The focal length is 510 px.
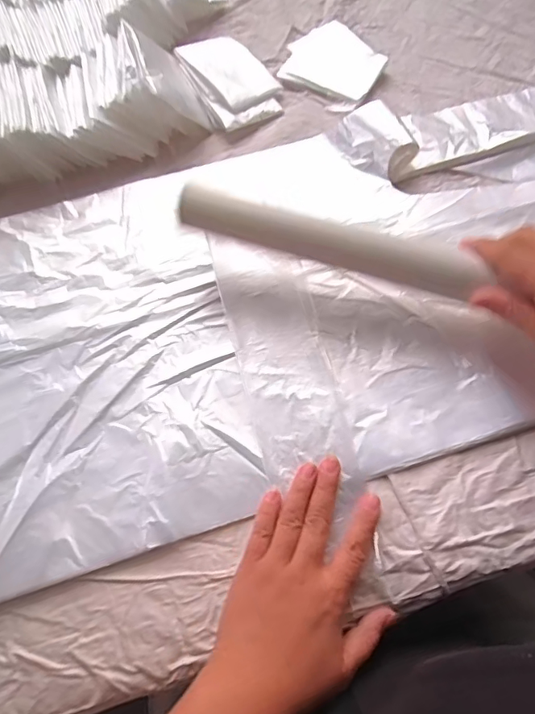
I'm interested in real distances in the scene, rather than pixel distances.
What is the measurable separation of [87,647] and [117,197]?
35.4 cm

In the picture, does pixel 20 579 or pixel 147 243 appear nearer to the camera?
pixel 20 579

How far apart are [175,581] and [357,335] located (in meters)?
0.22

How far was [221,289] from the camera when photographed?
0.41m

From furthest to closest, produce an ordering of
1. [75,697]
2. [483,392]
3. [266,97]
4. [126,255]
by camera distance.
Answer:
1. [266,97]
2. [126,255]
3. [483,392]
4. [75,697]

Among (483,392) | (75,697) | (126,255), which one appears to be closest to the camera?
(75,697)

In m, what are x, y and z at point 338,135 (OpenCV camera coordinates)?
(0.066, -0.204, 0.466)

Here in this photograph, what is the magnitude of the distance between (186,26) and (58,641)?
58.3 cm

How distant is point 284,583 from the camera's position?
30.9 centimetres

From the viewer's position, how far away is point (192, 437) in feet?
1.20

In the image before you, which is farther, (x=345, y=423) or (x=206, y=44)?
(x=206, y=44)

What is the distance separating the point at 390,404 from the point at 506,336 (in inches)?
4.05

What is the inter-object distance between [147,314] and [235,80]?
25.5cm

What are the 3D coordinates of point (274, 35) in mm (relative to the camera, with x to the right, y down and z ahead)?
(7, -343, 541)

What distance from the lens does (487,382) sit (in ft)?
1.23

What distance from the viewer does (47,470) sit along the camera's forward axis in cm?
36.0

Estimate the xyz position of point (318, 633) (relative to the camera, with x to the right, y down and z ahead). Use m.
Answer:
(0.030, 0.162, 0.297)

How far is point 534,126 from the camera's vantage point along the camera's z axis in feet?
1.53

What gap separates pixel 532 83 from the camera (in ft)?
1.64

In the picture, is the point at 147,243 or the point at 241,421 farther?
the point at 147,243

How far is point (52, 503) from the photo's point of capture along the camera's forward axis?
35.1cm

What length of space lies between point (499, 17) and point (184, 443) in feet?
1.80

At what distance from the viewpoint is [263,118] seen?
19.22 inches
